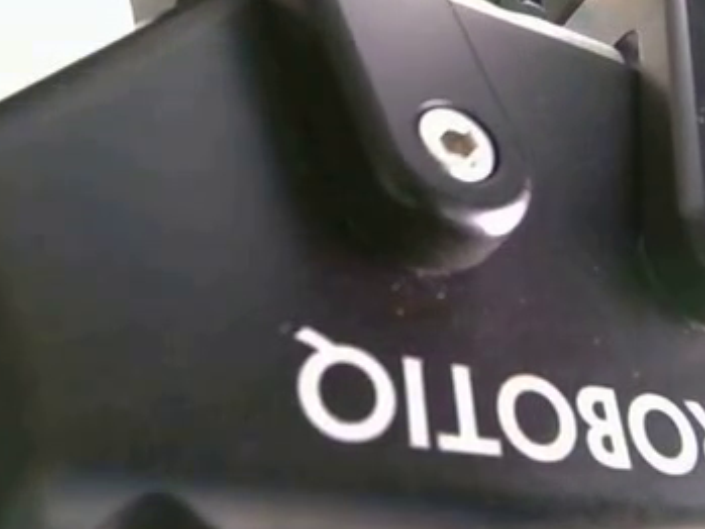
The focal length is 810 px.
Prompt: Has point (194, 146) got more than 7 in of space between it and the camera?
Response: no

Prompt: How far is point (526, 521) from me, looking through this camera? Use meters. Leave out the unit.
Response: 0.067

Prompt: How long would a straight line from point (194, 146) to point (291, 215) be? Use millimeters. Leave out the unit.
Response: 11

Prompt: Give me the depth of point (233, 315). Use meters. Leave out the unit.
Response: 0.067

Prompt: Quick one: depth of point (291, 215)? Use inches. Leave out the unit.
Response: 2.9

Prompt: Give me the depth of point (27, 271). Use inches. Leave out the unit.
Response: 2.5

